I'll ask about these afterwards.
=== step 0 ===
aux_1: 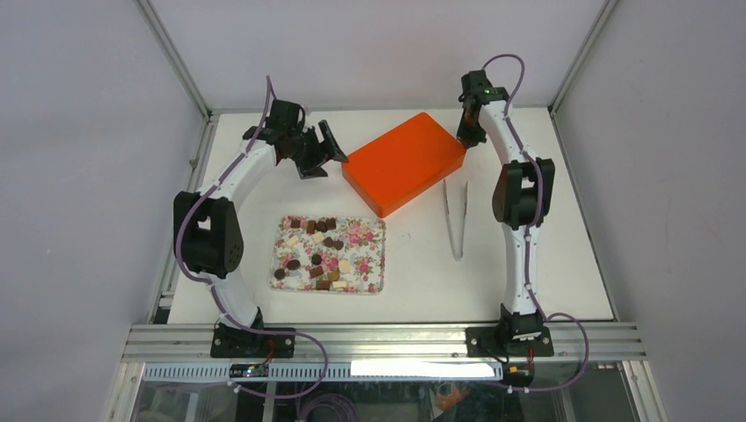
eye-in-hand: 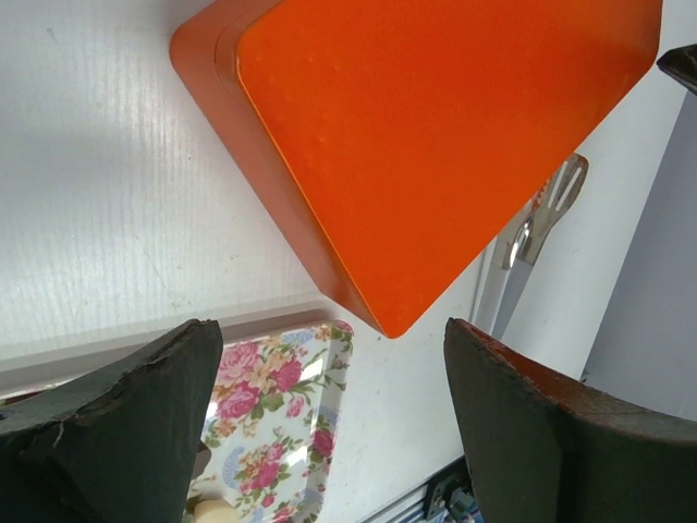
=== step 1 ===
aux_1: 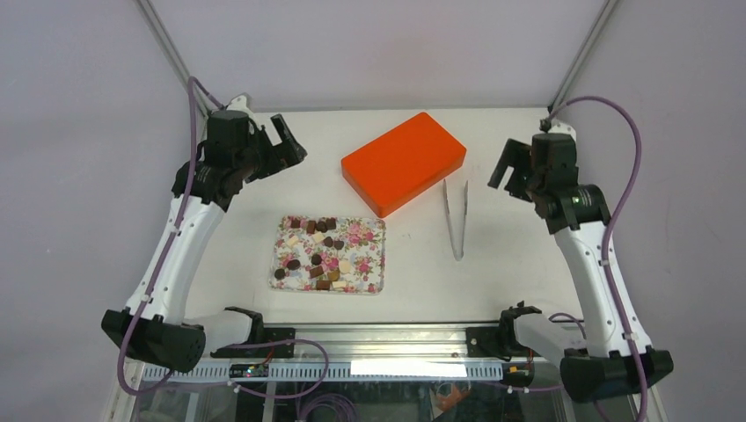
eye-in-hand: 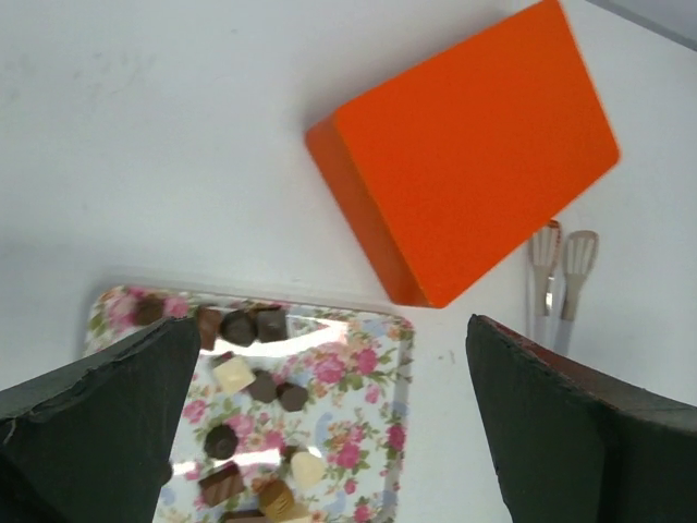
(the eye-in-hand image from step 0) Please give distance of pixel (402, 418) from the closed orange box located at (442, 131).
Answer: 319 mm
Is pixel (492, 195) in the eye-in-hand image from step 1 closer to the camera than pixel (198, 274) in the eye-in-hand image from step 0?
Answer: nope
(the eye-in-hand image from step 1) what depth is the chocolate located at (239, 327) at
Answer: 398 mm
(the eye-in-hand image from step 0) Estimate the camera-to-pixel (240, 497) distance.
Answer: 357 mm
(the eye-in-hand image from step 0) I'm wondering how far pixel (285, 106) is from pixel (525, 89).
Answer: 163 mm
